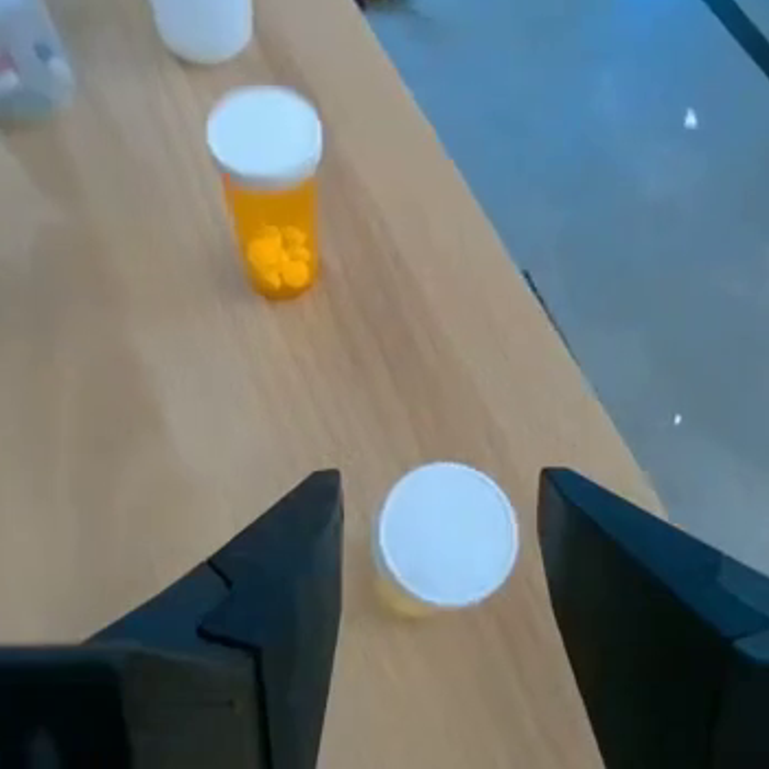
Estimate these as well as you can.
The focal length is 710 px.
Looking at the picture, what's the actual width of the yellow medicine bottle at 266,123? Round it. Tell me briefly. Best guess: 2 centimeters.
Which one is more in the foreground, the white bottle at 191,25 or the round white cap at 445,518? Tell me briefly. I'd say the round white cap.
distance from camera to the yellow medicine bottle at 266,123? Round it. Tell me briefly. It's 16 centimeters away.
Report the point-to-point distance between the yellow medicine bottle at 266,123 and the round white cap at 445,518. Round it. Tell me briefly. Around 10 centimeters, point to point.
